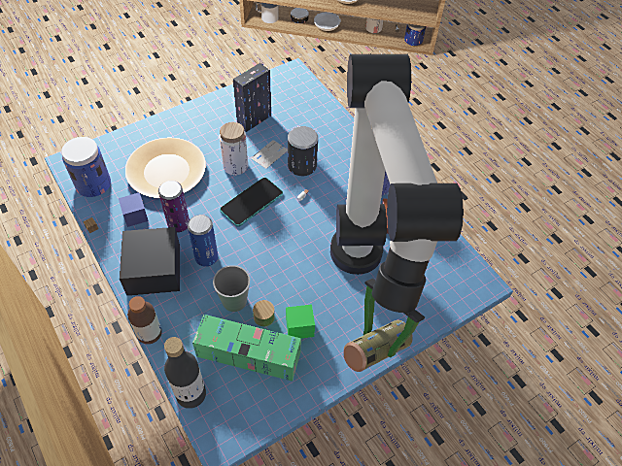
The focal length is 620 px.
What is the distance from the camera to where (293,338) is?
123.4 centimetres

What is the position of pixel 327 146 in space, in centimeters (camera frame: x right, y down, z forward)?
(4.2, -22.8, 162.4)

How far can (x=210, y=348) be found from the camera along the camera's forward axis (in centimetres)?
122.1

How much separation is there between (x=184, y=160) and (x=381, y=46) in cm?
157.5

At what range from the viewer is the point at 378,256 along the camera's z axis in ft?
4.56

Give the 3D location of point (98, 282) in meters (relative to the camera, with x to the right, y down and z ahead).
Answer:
(-0.723, 0.167, 2.111)

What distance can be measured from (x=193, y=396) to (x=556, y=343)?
4.386ft

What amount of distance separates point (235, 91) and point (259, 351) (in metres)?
0.69

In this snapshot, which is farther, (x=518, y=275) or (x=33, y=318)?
(x=518, y=275)

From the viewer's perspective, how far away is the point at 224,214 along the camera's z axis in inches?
58.22

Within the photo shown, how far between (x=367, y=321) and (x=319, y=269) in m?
0.33

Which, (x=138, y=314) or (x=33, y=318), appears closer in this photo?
(x=138, y=314)

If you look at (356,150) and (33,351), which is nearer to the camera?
(356,150)

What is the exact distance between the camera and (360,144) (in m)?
1.15

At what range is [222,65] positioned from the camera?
2.75 metres

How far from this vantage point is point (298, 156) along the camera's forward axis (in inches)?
59.03

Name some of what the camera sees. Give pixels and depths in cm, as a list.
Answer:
- cube [133,210]: 142.6 cm
- box [150,261]: 132.1 cm
- jar [86,166]: 141.6 cm
- can [302,150]: 148.0 cm

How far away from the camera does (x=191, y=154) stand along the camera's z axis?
1577 mm
